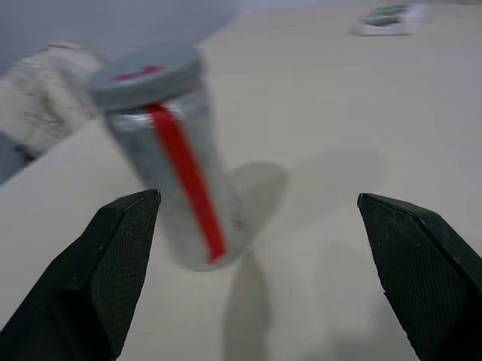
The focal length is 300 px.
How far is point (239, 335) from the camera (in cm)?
13.3
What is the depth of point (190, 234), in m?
0.161
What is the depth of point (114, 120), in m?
0.117
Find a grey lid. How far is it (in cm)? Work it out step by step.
Pixel: (147, 77)
Edge pixels: (89, 93), (200, 62)
Apparent size = sqrt((200 - 89)**2 + (93 - 62)**2) = 115 px
Actual size ~ 4.5 cm
Distance from the camera = focal length * actual size / apparent size = 300 * 4.5 / 115 = 11.7 cm
